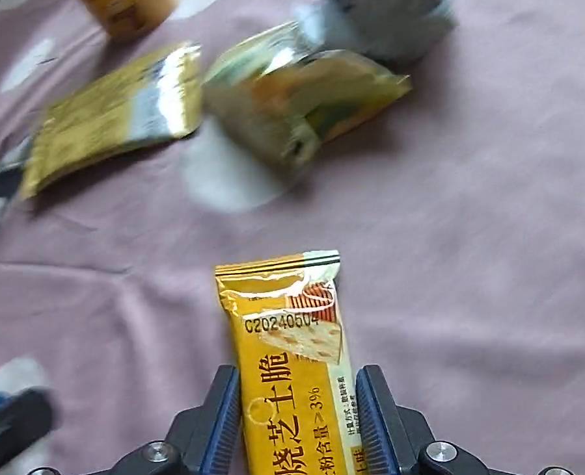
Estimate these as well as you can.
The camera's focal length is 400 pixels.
Q: Seen from the camera, which is farther off, the spot at pixel (88,444) or the spot at pixel (14,94)?
A: the spot at pixel (14,94)
B: the spot at pixel (88,444)
A: A: the spot at pixel (14,94)
Q: The spot at pixel (366,114) nearer to the lens than the spot at pixel (136,404)?
A: Yes
B: No
A: B: No
Q: Along the viewing direction, how far away is the spotted cloth at (499,283)?
A: 24 cm
B: 12 cm
C: 6 cm
A: B: 12 cm
Q: Is the separation between the spot at pixel (129,310) and the camera under 40 cm?
A: Yes
B: No
A: A: Yes
Q: Which one is less deep in the scene, the yellow cracker packet at (295,394) or the spot at pixel (334,280)?
A: the spot at pixel (334,280)
B: the yellow cracker packet at (295,394)
A: B: the yellow cracker packet at (295,394)
